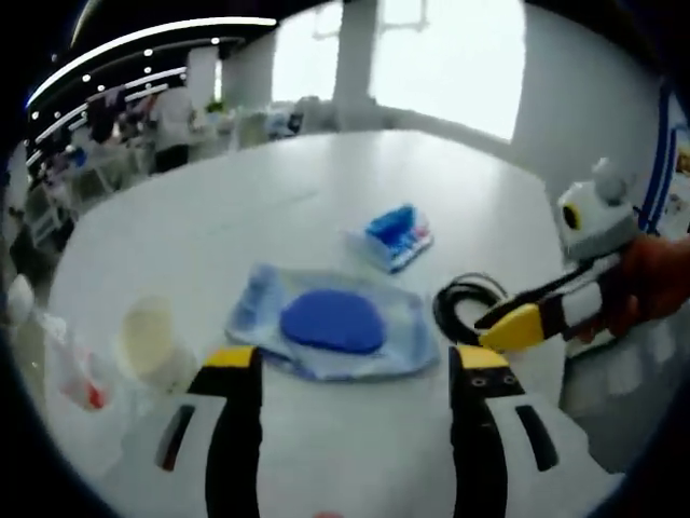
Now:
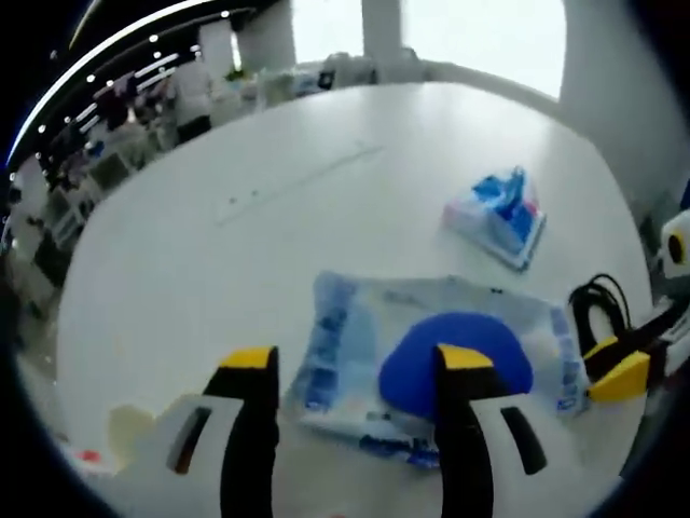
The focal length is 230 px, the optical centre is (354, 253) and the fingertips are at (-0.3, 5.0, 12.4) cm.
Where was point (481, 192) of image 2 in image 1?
[372, 223]
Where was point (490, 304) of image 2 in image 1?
[359, 288]
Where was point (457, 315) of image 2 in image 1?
[332, 292]
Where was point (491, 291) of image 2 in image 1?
[360, 281]
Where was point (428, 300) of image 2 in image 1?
[318, 283]
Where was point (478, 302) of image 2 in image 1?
[350, 286]
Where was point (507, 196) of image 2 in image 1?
[387, 224]
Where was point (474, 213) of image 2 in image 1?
[361, 236]
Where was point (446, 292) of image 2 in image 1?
[329, 279]
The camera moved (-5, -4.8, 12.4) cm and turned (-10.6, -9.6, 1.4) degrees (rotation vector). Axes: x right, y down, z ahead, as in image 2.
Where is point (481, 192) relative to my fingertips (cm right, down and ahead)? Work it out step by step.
Same point in image 1: (372, 223)
Lens distortion: too large to triangulate
Estimated depth ~ 21.1 cm
Right of the camera ~ 13.5 cm
Down from the camera ~ -6.5 cm
Offset = (right, down, depth) - fingertips = (13.5, -6.5, 21.1) - (-0.3, 5.0, 12.4) = (13.8, -11.5, 8.7) cm
Would the fingertips close on that exact spot? no
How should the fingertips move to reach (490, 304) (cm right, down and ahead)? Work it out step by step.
Same point in image 1: (359, 288)
Lens distortion: too large to triangulate
Estimated depth ~ 14.8 cm
Right of the camera ~ 10.2 cm
Down from the camera ~ 3.8 cm
Offset = (right, down, depth) - fingertips = (10.2, 3.8, 14.8) - (-0.3, 5.0, 12.4) = (10.5, -1.2, 2.4) cm
Would the fingertips close on that exact spot? no
